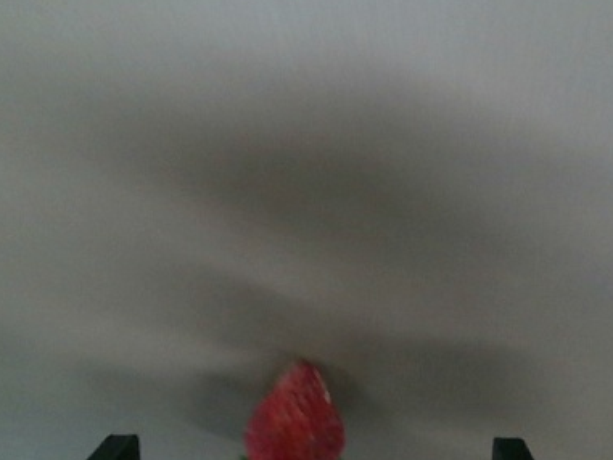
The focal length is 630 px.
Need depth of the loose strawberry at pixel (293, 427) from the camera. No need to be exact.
I'd estimate 185 mm.
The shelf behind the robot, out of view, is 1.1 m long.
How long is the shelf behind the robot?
The shelf behind the robot is 1.1 m long.
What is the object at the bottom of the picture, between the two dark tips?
A strawberry.
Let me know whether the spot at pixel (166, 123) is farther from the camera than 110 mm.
yes
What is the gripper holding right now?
Nothing that can be seen.
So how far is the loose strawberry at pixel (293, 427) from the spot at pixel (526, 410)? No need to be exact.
80 mm or so.
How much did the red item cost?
Can't tell from the photo.
